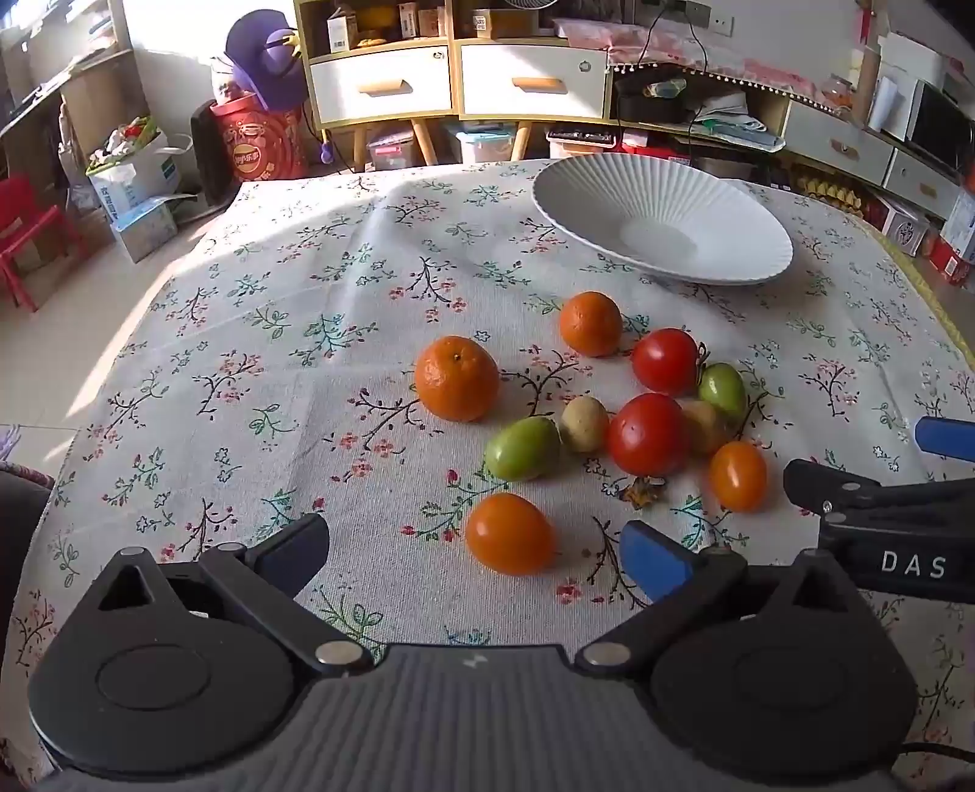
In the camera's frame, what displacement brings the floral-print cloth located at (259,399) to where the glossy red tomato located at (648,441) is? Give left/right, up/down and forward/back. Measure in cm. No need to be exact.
right: 20 cm, then down: 2 cm, then back: 6 cm
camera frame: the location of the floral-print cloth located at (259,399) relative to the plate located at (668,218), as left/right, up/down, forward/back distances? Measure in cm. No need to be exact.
left: 29 cm, then down: 16 cm, then back: 9 cm
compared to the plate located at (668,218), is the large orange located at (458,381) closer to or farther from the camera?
closer
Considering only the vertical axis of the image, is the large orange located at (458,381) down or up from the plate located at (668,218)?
down
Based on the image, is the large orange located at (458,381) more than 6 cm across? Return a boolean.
false
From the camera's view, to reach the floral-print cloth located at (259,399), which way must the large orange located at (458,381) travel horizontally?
left
